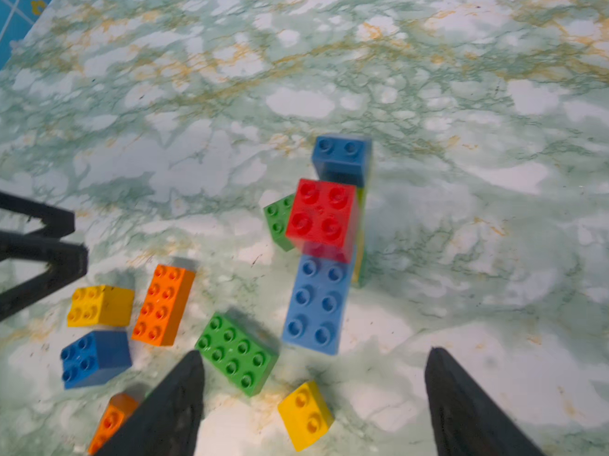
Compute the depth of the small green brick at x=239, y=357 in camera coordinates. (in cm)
About 24.9 centimetres.

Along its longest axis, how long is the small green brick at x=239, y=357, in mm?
About 64 millimetres.

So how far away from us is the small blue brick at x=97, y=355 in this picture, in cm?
About 25.8 centimetres.

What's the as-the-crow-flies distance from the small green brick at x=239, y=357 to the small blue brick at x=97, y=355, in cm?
About 12.1 centimetres.

